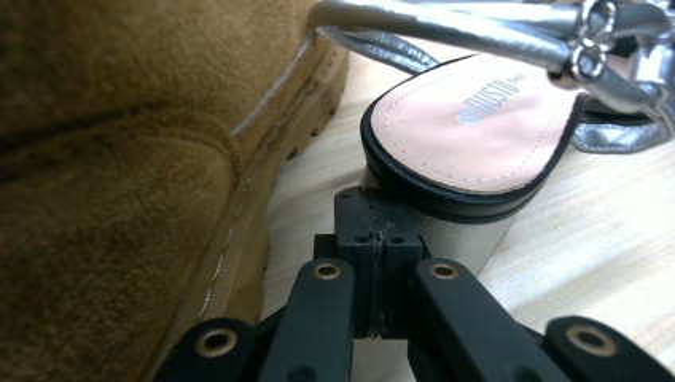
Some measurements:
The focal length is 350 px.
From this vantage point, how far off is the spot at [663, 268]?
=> ~126 millimeters.
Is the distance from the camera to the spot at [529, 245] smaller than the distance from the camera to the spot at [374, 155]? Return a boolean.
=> False
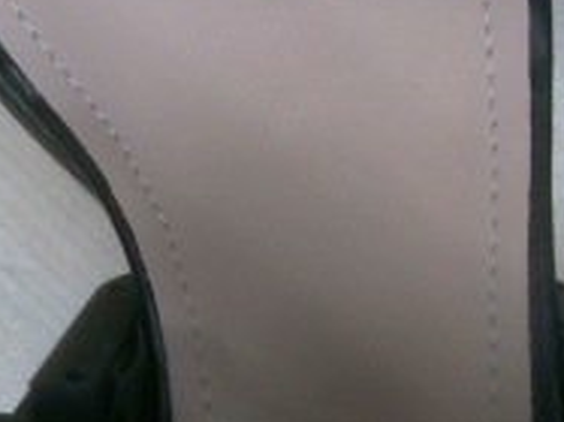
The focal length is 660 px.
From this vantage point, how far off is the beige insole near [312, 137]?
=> ~76 millimeters.
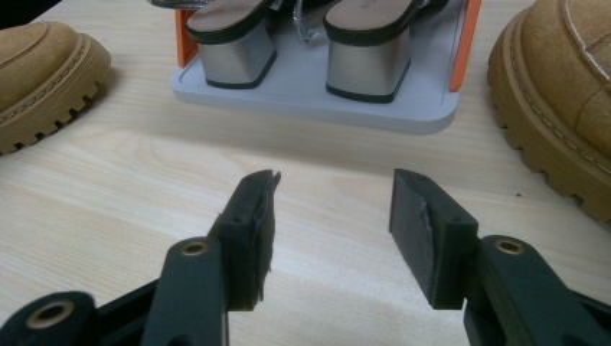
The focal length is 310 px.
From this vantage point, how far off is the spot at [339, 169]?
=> ~202 millimeters.
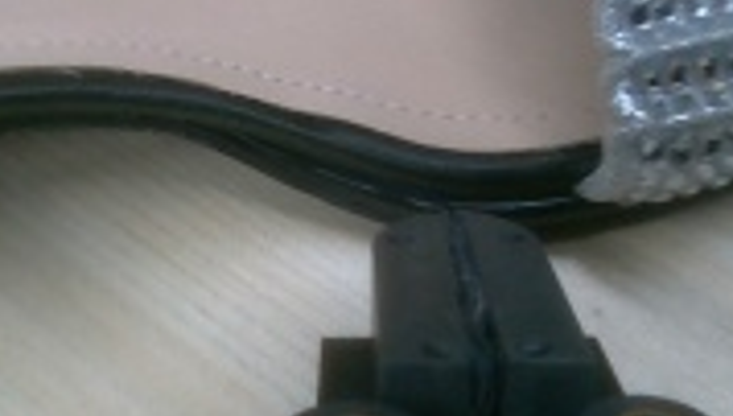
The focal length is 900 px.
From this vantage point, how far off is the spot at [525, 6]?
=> ~130 millimeters.
